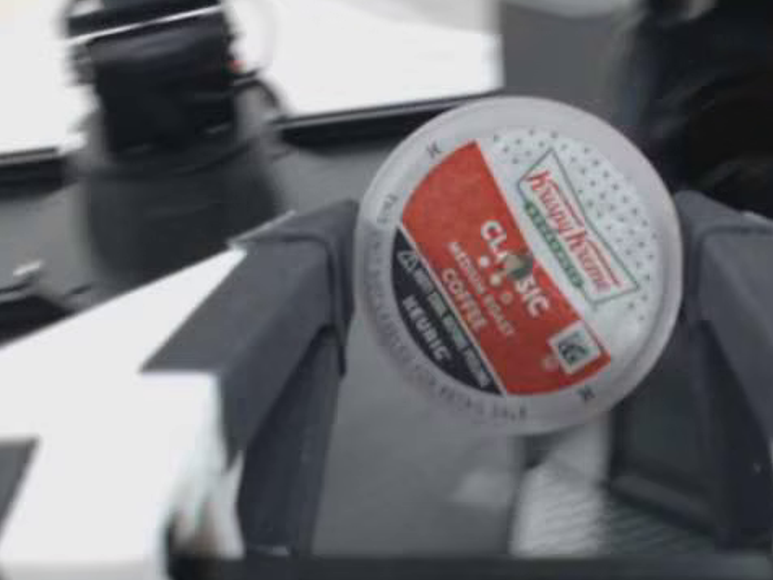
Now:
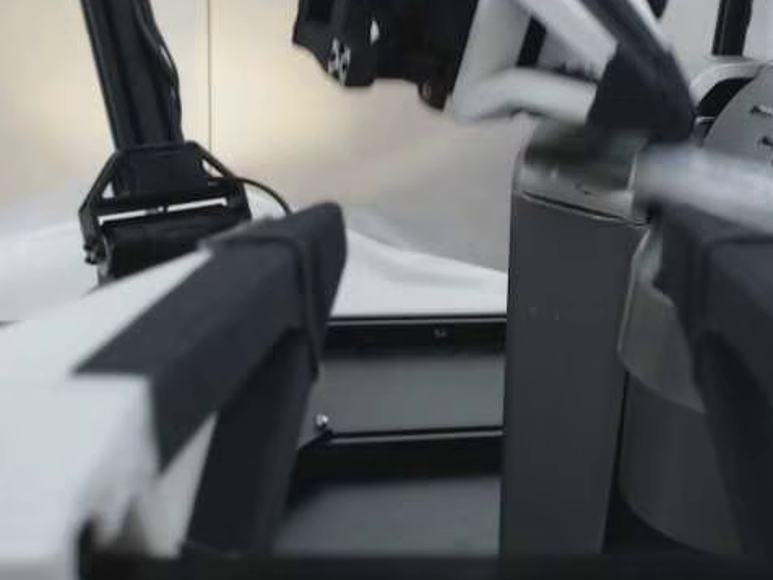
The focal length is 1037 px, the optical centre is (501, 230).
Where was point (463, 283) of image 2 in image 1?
[481, 56]
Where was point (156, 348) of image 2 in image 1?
on the gripper
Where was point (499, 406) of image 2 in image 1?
hidden
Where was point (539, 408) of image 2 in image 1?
hidden
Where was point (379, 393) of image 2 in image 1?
hidden
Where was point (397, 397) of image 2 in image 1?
hidden
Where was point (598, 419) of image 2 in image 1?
hidden
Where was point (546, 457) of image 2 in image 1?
hidden
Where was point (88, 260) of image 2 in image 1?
[72, 88]
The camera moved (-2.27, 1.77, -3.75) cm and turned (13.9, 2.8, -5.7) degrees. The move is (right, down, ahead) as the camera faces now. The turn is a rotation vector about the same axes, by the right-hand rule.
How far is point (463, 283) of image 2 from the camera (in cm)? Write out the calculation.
In image 1: (481, 56)
Lens distortion: small
Without the rotation = (481, 56) rotated by (-13.9, -2.8, 5.7) degrees = (435, 305)
Parallax in x = 435 - 463 = -28 px
Pixels from centre = 435 - 501 = -66 px
Depth = (focal length * move right - pixels from centre * move ahead) / parallax = (1037 * (-2.27) - (-66) * (-3.75)) / (-28) = (-2353.99 - 247.5) / (-28) = -2601.49 / (-28) = 92.9 cm
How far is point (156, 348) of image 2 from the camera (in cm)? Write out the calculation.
In image 1: it moves with the camera, so can't triangulate
Depth: about 7.5 cm
